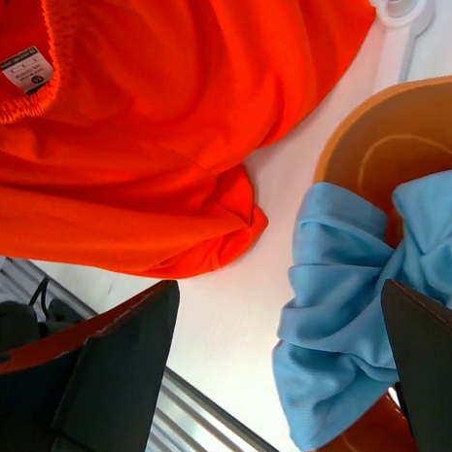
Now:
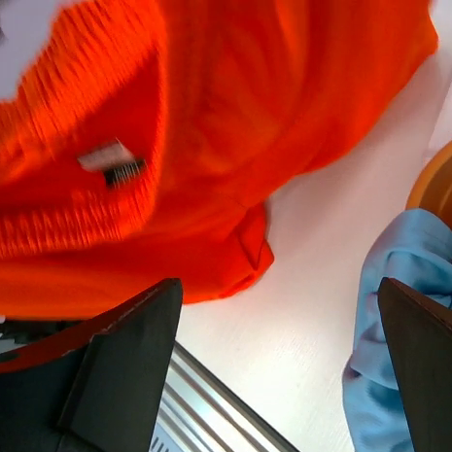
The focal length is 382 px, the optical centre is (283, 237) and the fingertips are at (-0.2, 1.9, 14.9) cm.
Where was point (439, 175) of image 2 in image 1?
[342, 148]
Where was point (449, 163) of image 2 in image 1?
[351, 135]
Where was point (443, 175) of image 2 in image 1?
[349, 149]
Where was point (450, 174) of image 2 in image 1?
[358, 149]
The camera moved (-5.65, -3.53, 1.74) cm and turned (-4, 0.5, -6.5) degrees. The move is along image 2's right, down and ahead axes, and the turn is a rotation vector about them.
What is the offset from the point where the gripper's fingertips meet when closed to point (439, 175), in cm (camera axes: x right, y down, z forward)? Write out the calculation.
Match in image 1: (342, 148)
Lens distortion: small
Without the rotation = (342, 148) rotated by (4, -0.5, 6.5) degrees = (351, 127)
Disparity in x = 351 - 439 = -88 px
Pixels from centre = 351 - 283 = 68 px
Depth = (focal length * move right - pixels from centre * move ahead) / disparity = (382 * (-5.65) - 68 * 1.74) / (-88) = (-2158.3 - 118.32) / (-88) = -2276.62 / (-88) = 25.9 cm
Right of the camera = (x - centre x) * depth / focal length = (439 - 283) * 25.9 / 382 = 10.6 cm
Down from the camera = (y - centre y) * depth / focal length = (175 - 237) * 25.9 / 382 = -4.2 cm
From the fingertips = (right, down, depth) - fingertips = (10.6, -4.2, 25.9) - (-0.2, 1.9, 14.9) = (10.8, -6.1, 11.0) cm
Between the fingers? no
